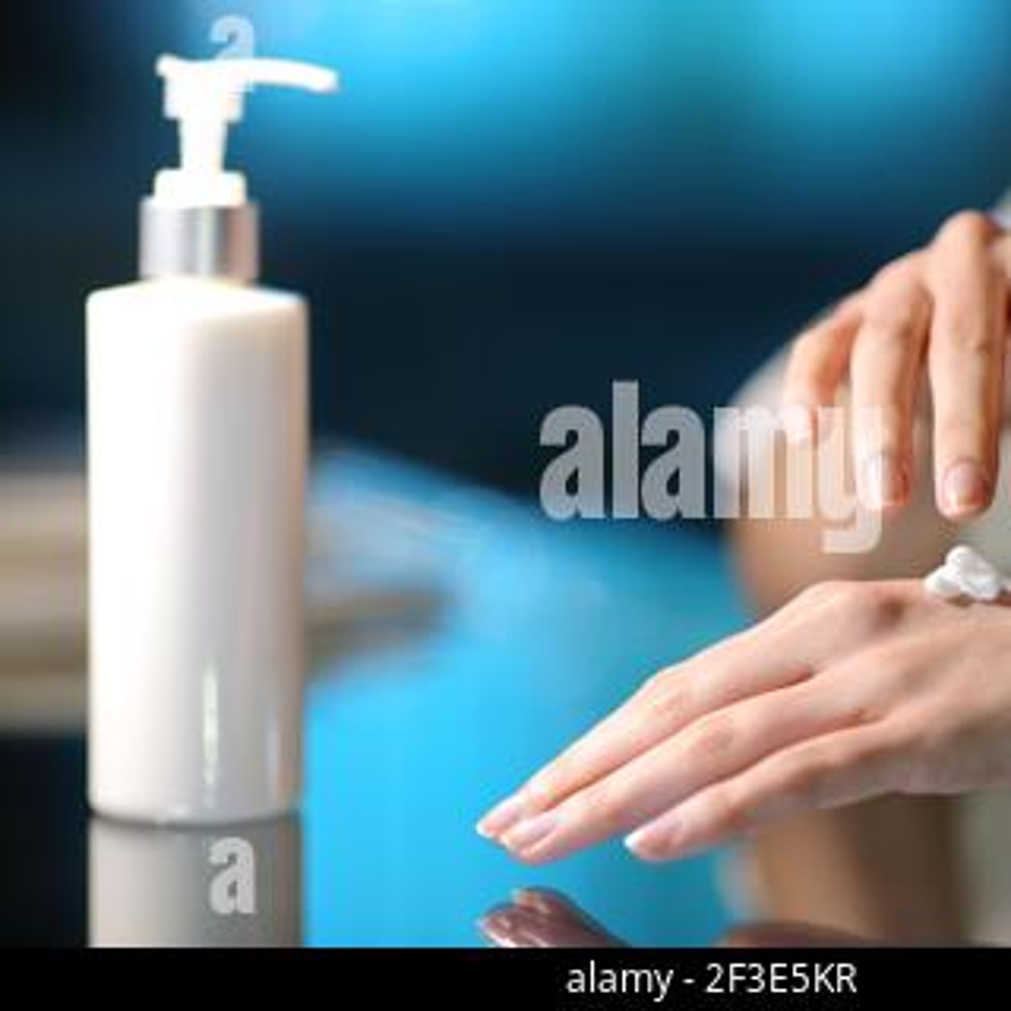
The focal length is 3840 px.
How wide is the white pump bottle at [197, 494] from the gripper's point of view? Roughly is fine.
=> 5 cm
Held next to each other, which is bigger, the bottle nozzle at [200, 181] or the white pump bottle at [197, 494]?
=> the white pump bottle
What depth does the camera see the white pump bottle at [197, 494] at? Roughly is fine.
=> 94 cm
